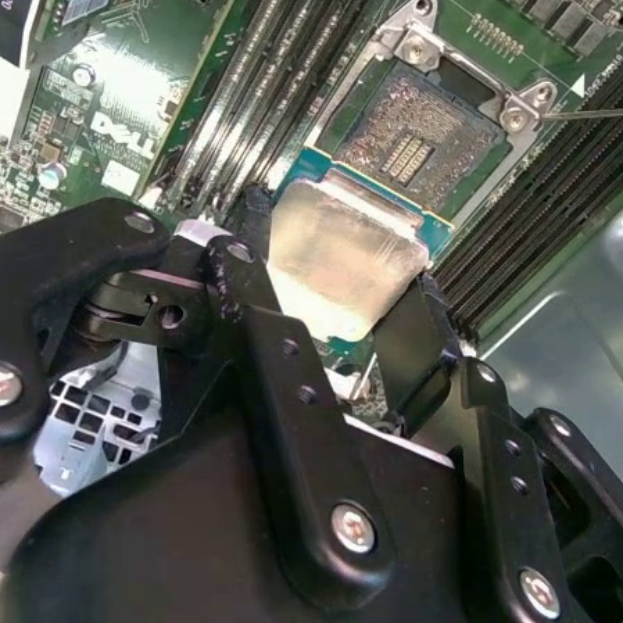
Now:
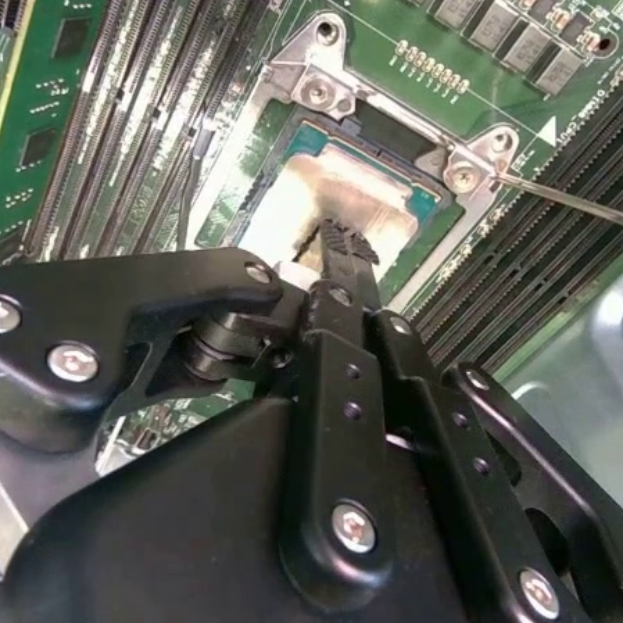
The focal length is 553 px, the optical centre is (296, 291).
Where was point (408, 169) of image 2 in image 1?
[473, 113]
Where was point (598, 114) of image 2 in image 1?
[616, 73]
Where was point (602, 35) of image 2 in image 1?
[622, 13]
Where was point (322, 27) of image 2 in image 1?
[420, 2]
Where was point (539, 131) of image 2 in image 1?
[572, 85]
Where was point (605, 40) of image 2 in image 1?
out of view
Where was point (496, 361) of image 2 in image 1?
[527, 274]
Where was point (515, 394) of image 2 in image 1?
[541, 303]
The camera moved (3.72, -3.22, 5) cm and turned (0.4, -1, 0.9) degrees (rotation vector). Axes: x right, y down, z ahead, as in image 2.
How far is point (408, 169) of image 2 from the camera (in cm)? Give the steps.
Match in image 1: (473, 113)
Lens distortion: small
With the camera's turn undone = (473, 113) rotated by (-0.4, 1, -0.9) degrees = (480, 113)
Parallax in x = 480 - 408 = 72 px
Pixels from centre = 480 - 296 = 184 px
Depth = (focal length * move right - pixels from centre * move ahead) / parallax = (553 * 3.72 - 184 * 5) / 72 = (2057.16 - 920) / 72 = 1137.16 / 72 = 15.8 cm
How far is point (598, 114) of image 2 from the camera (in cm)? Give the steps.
Match in image 1: (616, 73)
Lens distortion: small
With the camera's turn undone = (616, 73) rotated by (-0.4, 1, -0.9) degrees = (625, 70)
Parallax in y = 70 - 114 = -44 px
Pixels from centre = 70 - 291 = -221 px
Depth = (focal length * move down - pixels from centre * move ahead) / parallax = (553 * (-3.22) - (-221) * 5) / (-44) = (-1780.66 - (-1105)) / (-44) = -675.66 / (-44) = 15.4 cm
